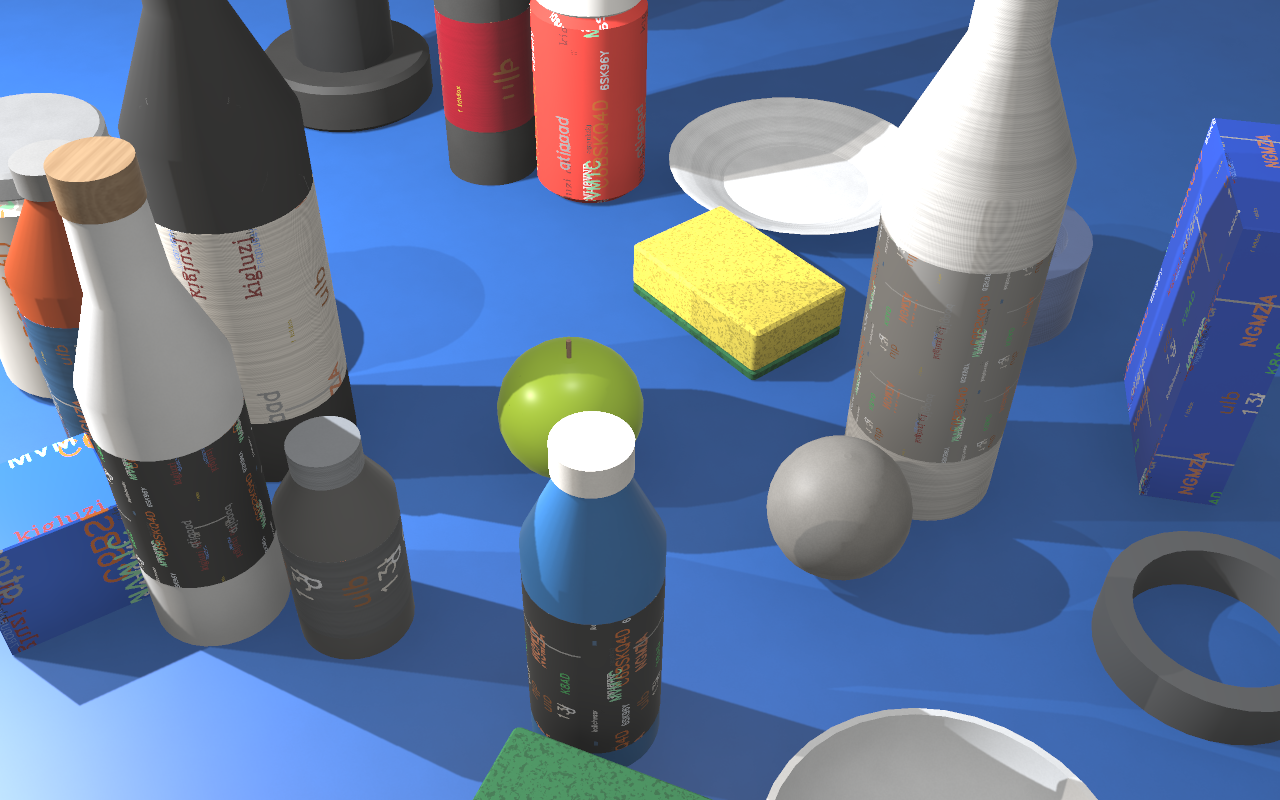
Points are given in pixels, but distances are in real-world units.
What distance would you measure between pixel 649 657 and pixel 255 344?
24.0cm

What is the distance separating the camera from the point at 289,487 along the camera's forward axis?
20.57 inches

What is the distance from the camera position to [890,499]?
570 mm

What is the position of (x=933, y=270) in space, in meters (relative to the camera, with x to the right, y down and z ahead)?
(0.124, -0.055, 0.544)

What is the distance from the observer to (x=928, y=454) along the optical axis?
0.61 metres

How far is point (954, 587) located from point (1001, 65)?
242 millimetres

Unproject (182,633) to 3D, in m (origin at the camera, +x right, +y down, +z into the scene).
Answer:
(-0.203, 0.103, 0.571)

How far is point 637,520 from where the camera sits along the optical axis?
0.45 metres

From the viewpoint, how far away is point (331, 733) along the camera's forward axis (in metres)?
0.54

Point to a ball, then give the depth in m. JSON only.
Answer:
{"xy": [839, 508], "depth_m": 0.564}

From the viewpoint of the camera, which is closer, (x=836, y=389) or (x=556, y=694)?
(x=556, y=694)

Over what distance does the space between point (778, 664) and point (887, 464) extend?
10.2 cm

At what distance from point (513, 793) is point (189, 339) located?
0.688 ft

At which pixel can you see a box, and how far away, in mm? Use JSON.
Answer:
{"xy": [1210, 320], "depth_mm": 577}

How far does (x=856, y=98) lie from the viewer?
95.6cm

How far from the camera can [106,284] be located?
0.46 meters

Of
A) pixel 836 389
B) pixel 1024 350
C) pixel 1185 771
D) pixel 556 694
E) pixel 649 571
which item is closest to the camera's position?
pixel 649 571

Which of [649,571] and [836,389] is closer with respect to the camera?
[649,571]

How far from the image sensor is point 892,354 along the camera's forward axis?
0.58 m
